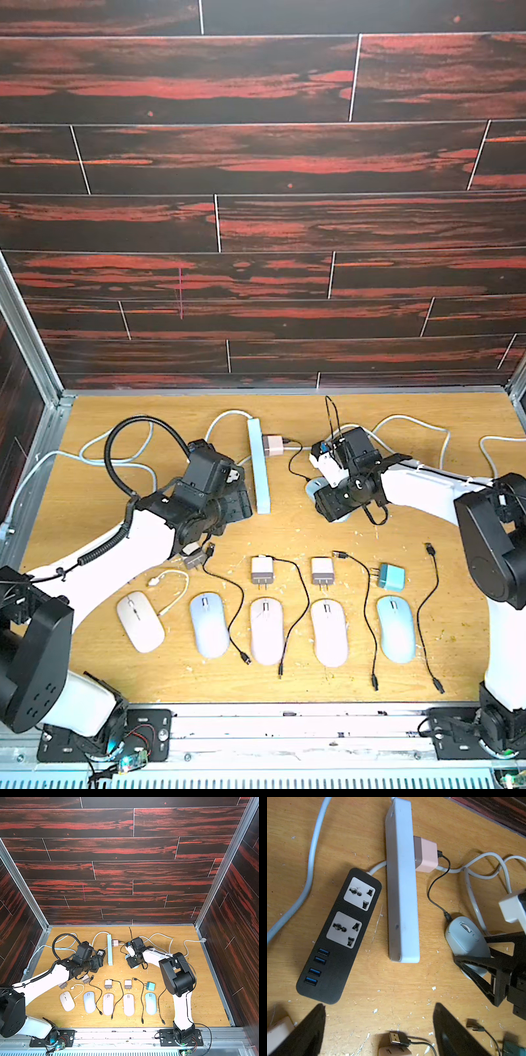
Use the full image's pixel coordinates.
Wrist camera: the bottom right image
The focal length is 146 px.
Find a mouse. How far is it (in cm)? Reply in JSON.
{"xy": [462, 938], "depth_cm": 24.4}
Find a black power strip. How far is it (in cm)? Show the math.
Position in the image: (341, 935)
Endpoints: (314, 999), (369, 875)
Size in pixels = √((369 − 314)² + (999 − 875)²) = 136 px
True size ≈ 15.7 cm
Depth = focal length × true size ÷ size in pixels = 146 × 15.7 ÷ 136 = 16.9 cm
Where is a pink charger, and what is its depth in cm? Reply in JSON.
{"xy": [426, 855], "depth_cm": 22.0}
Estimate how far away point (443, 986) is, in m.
0.246
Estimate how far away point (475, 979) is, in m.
0.231
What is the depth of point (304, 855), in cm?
20.7
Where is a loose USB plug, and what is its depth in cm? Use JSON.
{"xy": [394, 1038], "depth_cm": 19.8}
